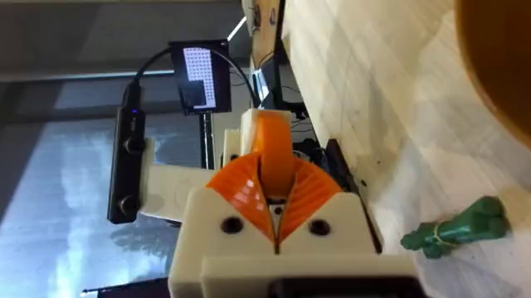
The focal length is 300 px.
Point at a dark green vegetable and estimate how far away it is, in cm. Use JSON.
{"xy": [456, 228], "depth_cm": 22.8}
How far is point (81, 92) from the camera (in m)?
2.850
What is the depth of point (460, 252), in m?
0.257
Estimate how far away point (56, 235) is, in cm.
215.3
